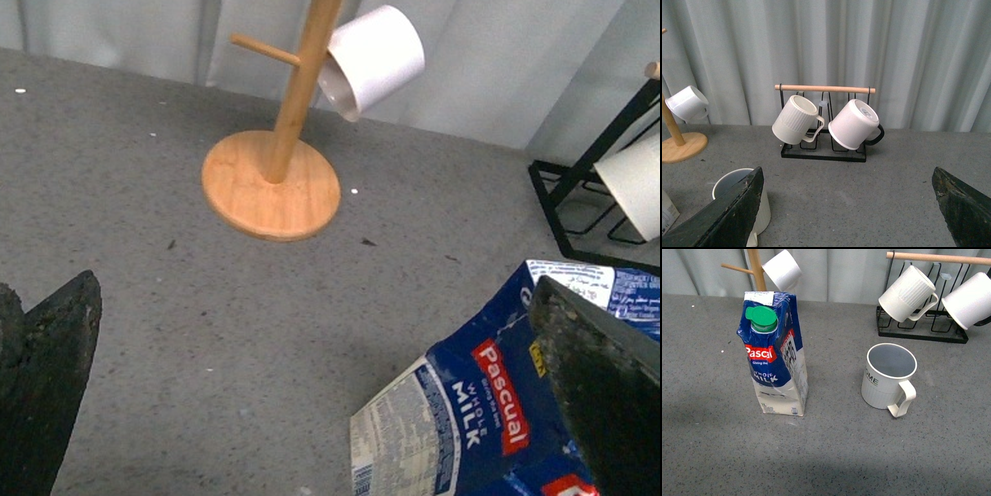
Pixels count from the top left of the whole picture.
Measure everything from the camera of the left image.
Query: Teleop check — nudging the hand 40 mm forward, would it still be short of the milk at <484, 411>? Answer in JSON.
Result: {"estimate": true}
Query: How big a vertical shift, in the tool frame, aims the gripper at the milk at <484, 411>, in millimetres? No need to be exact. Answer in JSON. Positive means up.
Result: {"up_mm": -127}
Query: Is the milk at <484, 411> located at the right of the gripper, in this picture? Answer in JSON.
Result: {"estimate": true}
